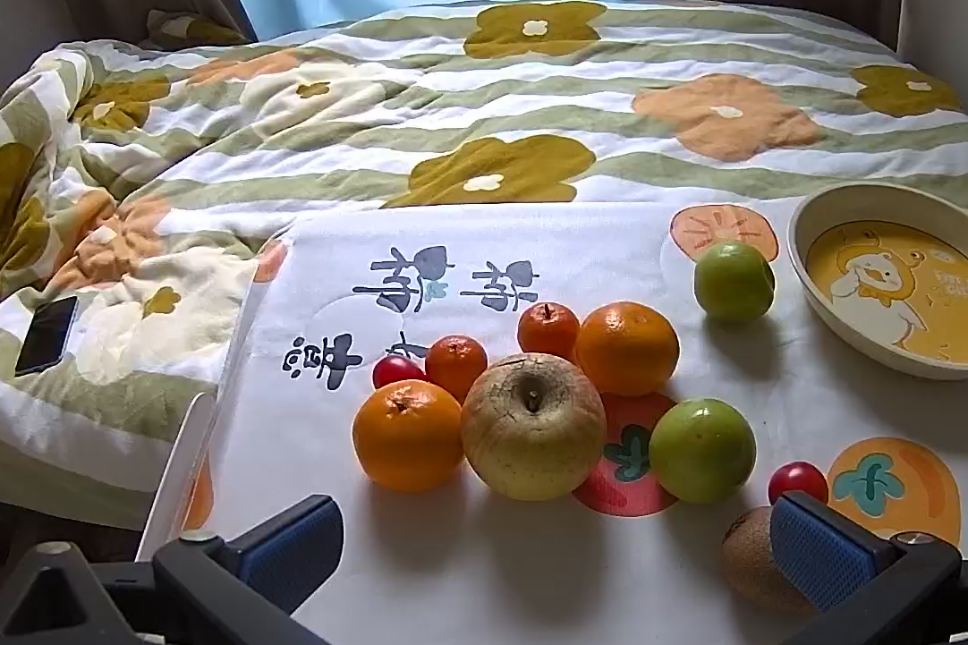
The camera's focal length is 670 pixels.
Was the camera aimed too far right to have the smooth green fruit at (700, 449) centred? No.
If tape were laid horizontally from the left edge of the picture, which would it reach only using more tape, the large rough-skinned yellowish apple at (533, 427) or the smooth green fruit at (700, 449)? The smooth green fruit.
